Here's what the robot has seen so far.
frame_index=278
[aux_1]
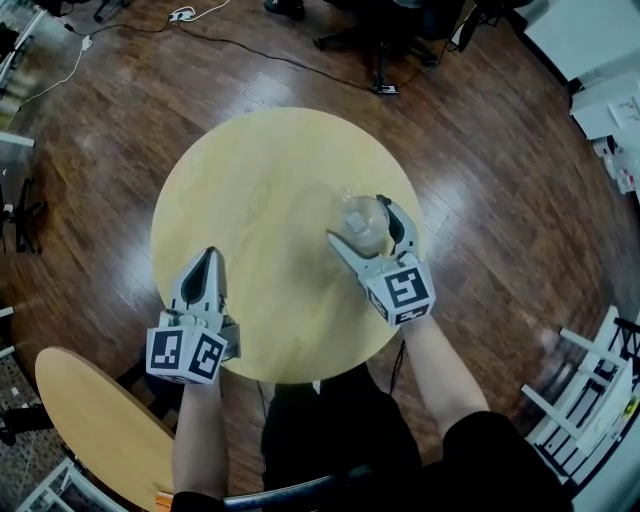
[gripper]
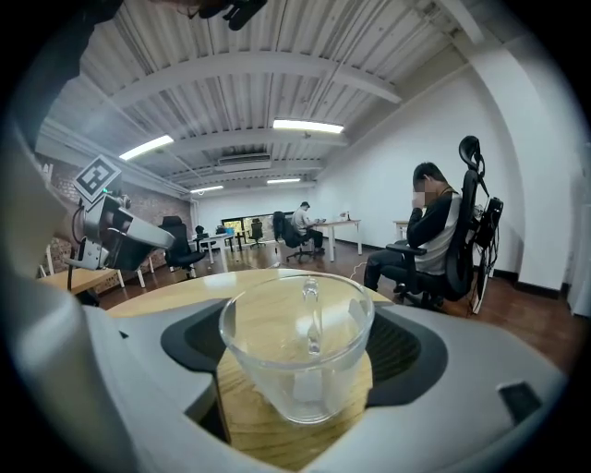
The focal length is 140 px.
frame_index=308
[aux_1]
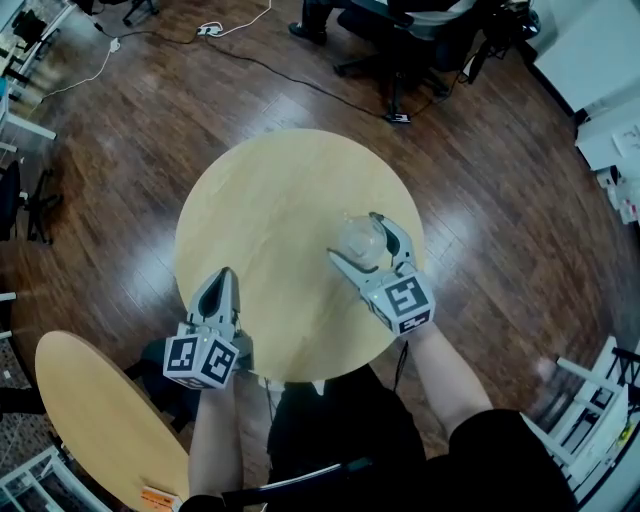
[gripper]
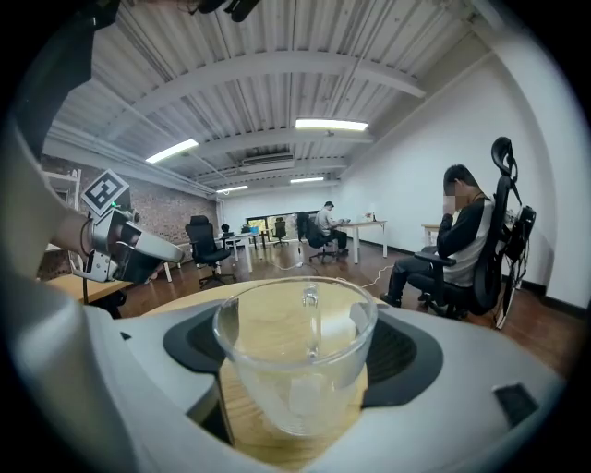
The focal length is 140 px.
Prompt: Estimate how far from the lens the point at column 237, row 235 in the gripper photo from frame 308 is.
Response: Approximately 2.46 metres.

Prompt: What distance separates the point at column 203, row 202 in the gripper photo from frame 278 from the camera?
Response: Around 4.27 metres.

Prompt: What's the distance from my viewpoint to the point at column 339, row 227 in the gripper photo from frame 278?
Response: 4.11 metres or so.

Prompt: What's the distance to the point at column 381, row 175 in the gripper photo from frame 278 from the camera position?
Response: I'd say 2.27 metres.

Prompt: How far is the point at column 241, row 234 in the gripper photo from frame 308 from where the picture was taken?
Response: Roughly 2.58 metres.

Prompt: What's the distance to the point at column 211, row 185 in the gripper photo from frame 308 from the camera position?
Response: Close to 4.35 metres.

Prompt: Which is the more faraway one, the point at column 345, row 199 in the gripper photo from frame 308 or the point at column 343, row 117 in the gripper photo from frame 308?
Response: I think the point at column 345, row 199 in the gripper photo from frame 308.

